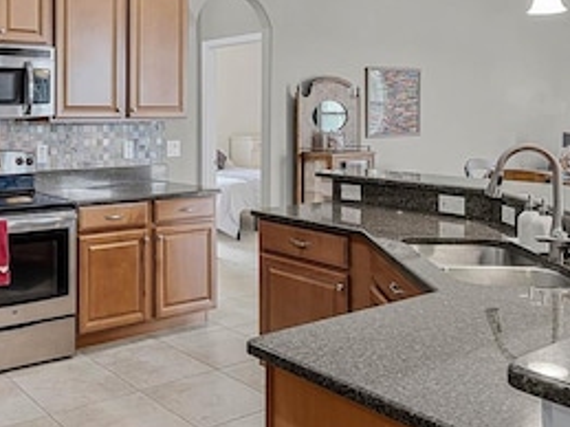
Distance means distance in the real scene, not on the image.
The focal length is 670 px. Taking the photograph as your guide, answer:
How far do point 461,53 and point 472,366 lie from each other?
648cm

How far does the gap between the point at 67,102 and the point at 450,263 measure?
2304 millimetres

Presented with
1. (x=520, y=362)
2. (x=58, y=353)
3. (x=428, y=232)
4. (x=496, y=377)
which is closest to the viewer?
(x=520, y=362)

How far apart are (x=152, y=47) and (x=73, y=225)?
1339mm

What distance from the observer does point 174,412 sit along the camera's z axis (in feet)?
10.3

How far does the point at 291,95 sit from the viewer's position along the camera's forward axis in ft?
18.9

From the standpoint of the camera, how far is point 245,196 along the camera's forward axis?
7265 millimetres

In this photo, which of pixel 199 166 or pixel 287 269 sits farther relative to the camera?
pixel 199 166

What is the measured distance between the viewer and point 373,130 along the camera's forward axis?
651cm

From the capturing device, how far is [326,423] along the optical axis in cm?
135

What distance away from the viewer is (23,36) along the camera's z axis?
349 cm

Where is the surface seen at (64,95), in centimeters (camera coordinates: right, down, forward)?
(-130, -69, 378)

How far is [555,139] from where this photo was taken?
8977 millimetres

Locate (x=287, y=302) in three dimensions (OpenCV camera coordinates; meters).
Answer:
(-0.01, 0.38, 3.10)

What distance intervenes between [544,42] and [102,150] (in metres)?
6.13

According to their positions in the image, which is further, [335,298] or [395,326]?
[335,298]

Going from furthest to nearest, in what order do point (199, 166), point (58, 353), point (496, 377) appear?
point (199, 166) > point (58, 353) > point (496, 377)

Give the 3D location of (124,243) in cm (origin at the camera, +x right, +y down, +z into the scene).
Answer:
(-93, 17, 383)

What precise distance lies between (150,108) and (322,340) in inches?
120

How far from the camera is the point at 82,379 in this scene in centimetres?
341

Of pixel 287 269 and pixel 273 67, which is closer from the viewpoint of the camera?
pixel 287 269

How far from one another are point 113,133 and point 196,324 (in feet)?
4.44

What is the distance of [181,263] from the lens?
4.13 m
